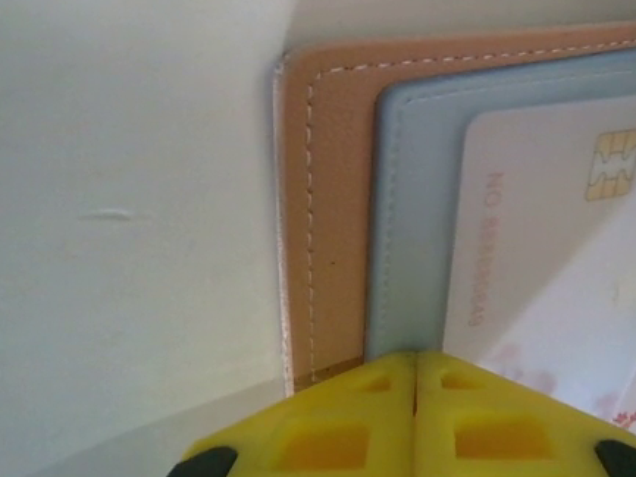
1. What left-right and up-down translation of the end effector aligns it with the pale credit card at (553, 228), leaving depth alone? Give it in inches. Round it.
1 inch to the right and 1 inch up
